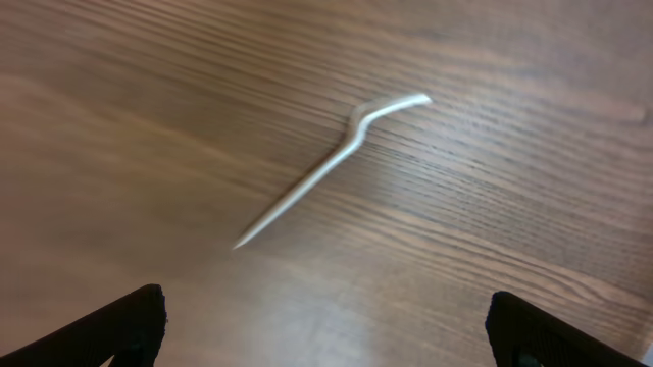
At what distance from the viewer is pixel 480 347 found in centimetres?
26.0

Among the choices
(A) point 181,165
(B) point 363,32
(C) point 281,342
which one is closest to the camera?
(B) point 363,32

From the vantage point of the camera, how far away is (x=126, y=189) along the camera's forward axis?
0.791 ft

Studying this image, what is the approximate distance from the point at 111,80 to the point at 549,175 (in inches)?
12.29

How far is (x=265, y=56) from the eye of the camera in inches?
8.69

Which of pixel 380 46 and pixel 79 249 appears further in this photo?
pixel 79 249

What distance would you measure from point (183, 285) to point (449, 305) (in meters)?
0.206

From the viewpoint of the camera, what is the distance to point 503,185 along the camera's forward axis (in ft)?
0.767

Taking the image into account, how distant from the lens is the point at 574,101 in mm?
221

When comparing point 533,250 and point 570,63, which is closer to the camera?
point 570,63

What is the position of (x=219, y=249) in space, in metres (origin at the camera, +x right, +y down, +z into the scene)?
(-0.081, 0.048, 0.249)

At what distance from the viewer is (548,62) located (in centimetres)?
21.7

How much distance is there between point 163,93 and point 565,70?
0.271 m

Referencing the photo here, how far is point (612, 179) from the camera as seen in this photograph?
231 mm

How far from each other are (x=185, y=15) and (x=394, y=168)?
0.570 ft

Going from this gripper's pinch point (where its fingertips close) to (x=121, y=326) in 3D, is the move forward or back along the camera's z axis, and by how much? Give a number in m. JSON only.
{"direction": "back", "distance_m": 0.020}

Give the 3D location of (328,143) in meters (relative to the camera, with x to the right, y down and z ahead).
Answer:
(0.000, -0.029, 0.231)

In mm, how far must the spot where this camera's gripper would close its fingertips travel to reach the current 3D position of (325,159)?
147

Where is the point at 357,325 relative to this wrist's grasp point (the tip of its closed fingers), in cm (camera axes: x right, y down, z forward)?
(2.4, 7.7, 16.3)

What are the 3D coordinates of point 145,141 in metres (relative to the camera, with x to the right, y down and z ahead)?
(-0.130, -0.031, 0.234)

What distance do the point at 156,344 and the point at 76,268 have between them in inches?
8.73

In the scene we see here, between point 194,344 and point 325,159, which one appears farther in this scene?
point 194,344

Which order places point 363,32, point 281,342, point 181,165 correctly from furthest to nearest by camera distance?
point 281,342, point 181,165, point 363,32

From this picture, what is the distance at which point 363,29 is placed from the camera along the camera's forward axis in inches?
8.49

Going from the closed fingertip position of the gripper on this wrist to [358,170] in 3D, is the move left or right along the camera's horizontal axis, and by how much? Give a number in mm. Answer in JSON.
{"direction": "right", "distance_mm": 23}

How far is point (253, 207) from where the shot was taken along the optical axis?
0.792 feet

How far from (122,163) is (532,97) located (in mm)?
289
